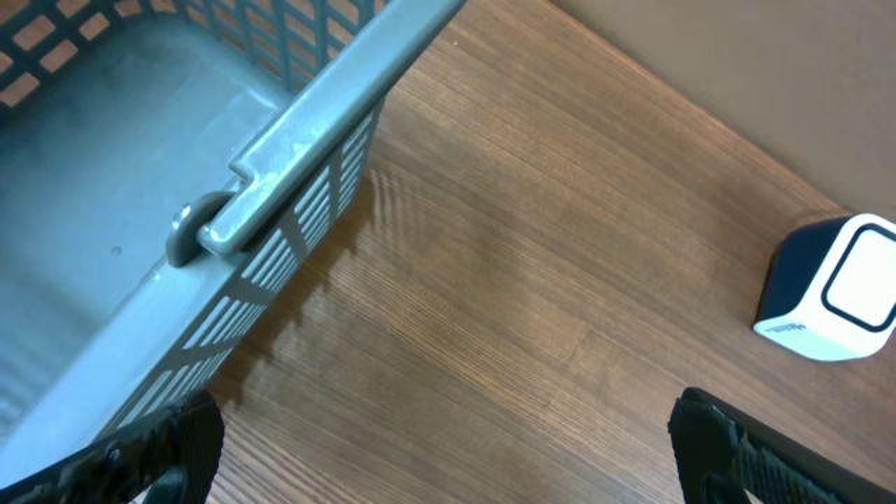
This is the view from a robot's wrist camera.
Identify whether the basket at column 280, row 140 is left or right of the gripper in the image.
left

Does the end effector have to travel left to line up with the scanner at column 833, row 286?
no

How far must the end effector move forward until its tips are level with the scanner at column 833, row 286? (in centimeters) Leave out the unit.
26.9

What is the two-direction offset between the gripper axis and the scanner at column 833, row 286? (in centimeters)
33.6 right; 12.6 down

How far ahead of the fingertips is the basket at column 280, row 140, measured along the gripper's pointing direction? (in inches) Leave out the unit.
1.7

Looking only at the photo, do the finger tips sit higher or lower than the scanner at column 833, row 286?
lower

